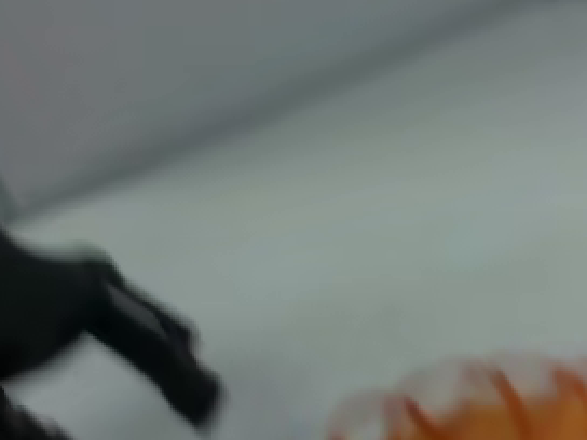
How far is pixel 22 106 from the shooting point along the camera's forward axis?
89.3 cm

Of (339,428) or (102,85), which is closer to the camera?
(339,428)

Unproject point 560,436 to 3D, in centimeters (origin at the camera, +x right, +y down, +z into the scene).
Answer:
(10.2, 8.3, 49.8)

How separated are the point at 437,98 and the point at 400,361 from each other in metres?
0.32

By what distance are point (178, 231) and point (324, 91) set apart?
0.631ft

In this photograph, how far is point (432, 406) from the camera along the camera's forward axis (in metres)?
0.57

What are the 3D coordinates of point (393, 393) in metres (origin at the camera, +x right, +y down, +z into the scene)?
(0.046, 0.079, 0.594)

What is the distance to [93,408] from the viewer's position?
673 mm

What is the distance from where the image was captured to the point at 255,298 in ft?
2.36

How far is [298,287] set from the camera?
71.3 cm

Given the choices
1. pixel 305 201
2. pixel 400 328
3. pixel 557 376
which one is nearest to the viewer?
pixel 557 376

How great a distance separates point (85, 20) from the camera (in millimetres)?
886

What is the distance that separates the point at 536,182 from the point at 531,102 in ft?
0.37

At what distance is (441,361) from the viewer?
0.60 m

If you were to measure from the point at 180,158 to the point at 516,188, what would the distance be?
0.30 metres

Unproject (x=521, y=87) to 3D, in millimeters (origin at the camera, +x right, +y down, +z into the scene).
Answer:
(149, -87, 860)

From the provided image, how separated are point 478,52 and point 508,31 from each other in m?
0.04

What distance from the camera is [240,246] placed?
0.78 meters

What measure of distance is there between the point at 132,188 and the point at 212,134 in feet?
0.23

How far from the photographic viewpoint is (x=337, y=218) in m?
0.77

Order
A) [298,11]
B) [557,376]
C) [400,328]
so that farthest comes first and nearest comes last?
1. [298,11]
2. [400,328]
3. [557,376]

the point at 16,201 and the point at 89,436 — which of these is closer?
the point at 89,436
